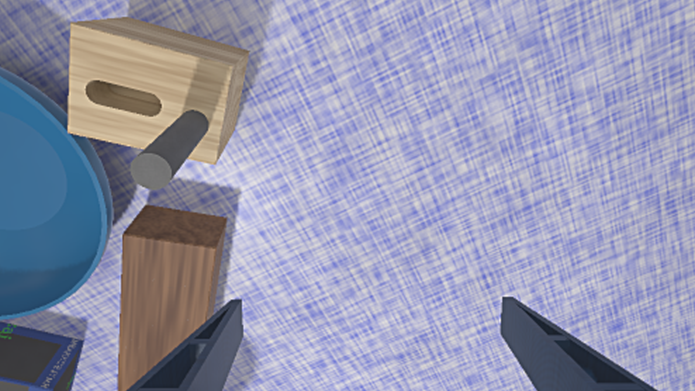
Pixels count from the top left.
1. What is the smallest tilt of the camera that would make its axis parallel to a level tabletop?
63°
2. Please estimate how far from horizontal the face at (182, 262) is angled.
0°
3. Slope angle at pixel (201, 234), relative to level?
90°
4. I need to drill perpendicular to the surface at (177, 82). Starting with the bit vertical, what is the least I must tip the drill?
0°
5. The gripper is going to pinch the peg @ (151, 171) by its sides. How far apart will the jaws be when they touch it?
1.4 centimetres
